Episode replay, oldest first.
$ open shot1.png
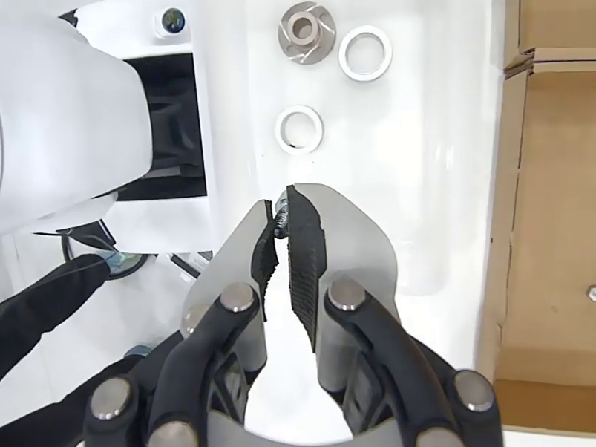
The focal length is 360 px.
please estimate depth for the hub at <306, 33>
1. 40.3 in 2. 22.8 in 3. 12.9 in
3. 12.9 in

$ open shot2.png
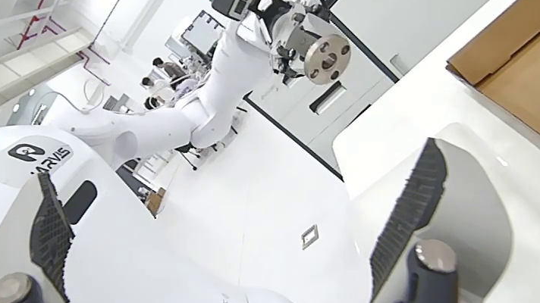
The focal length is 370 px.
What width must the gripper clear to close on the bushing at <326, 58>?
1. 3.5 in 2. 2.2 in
2. 2.2 in

